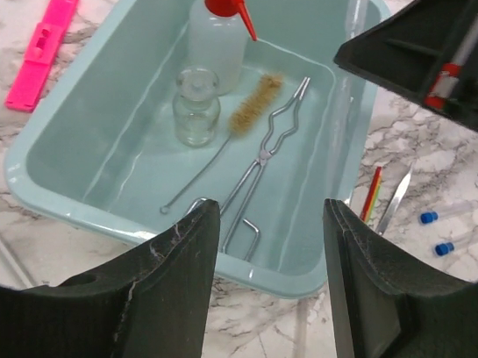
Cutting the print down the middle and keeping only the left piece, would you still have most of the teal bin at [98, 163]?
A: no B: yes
B: yes
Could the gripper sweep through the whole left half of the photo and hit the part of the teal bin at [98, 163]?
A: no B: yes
B: yes
